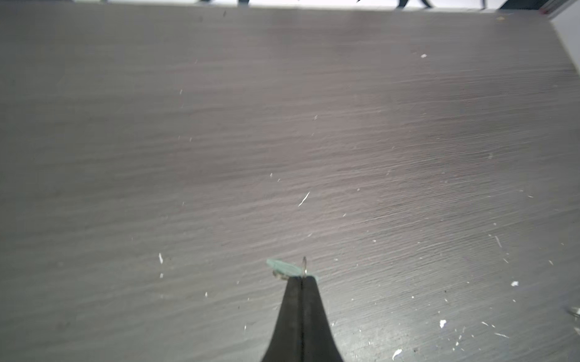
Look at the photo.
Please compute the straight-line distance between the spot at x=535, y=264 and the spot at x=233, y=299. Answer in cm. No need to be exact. 45
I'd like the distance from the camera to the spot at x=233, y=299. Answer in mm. 257
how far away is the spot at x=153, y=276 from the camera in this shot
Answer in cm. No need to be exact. 25
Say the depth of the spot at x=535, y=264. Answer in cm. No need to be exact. 31
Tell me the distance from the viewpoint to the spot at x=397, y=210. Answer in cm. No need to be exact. 30
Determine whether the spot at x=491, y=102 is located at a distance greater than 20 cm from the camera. Yes.
